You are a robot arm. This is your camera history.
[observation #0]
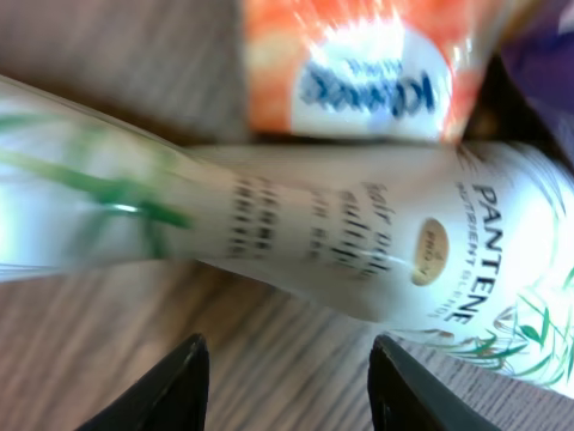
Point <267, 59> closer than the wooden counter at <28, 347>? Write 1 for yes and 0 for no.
1

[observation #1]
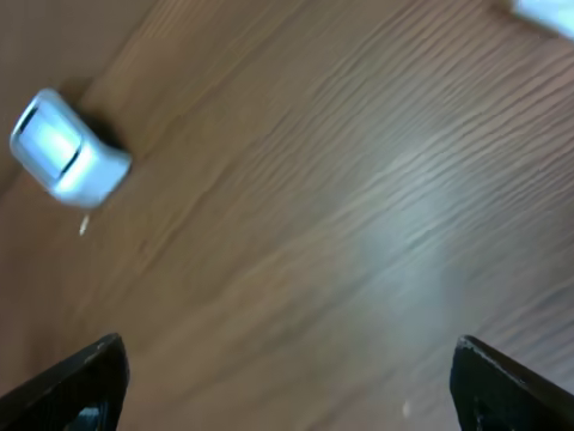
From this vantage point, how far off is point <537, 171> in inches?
12.7

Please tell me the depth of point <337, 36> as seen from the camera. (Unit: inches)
15.9

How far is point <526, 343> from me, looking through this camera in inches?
12.8

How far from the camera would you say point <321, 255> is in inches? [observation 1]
16.1

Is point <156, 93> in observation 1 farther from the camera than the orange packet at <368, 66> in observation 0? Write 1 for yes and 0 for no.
1

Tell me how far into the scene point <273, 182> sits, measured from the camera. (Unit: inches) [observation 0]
3.6

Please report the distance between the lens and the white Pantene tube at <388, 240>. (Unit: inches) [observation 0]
3.4

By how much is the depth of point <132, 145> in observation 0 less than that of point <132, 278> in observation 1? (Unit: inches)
17.5

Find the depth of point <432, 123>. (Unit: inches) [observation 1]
14.2

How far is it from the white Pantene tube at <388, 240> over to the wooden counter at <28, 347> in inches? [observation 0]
4.5

